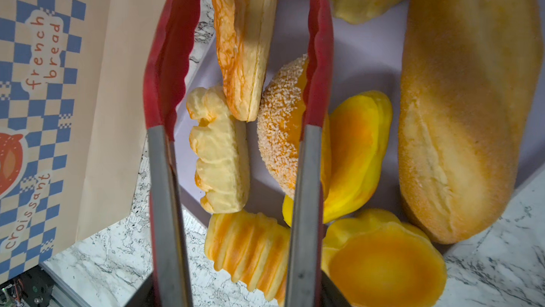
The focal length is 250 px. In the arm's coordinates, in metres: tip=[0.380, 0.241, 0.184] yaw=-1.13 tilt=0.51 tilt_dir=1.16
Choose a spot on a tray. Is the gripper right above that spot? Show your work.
Tray: pixel (367, 66)
Going straight down, the gripper lands at: (294, 177)
Offset right in the picture ≈ 0.060 m
Offset up in the picture ≈ 0.097 m
Picture right, in the arm's axes = (cos(yaw), sin(yaw)) = (cos(-1.13), sin(-1.13)) = (0.427, -0.904)
Picture up, in the arm's axes = (-sin(yaw), cos(yaw)) = (0.904, 0.427)
Move = offset right × picture right + offset up × picture up = 0.060 × (0.427, -0.904) + 0.097 × (0.904, 0.427) = (0.113, -0.013) m
Target = tip + move = (0.380, 0.241) + (0.113, -0.013) = (0.493, 0.228) m
Length of the move = √(0.113² + (-0.013)²) = 0.114 m
Lined up (within 0.02 m)? 0.114 ≥ 0.02, so no
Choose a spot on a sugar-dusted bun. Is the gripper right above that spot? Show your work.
Sugar-dusted bun: pixel (281, 104)
Going straight down, the gripper lands at: (294, 177)
Offset right in the picture ≈ -0.002 m
Offset up in the picture ≈ 0.065 m
Picture right, in the arm's axes = (cos(yaw), sin(yaw)) = (cos(-1.13), sin(-1.13)) = (0.427, -0.904)
Picture up, in the arm's axes = (-sin(yaw), cos(yaw)) = (0.904, 0.427)
Move = offset right × picture right + offset up × picture up = -0.002 × (0.427, -0.904) + 0.065 × (0.904, 0.427) = (0.058, 0.030) m
Target = tip + move = (0.380, 0.241) + (0.058, 0.030) = (0.438, 0.271) m
Length of the move = √(0.058² + 0.030²) = 0.065 m
Lined up (within 0.02 m)? 0.065 ≥ 0.02, so no
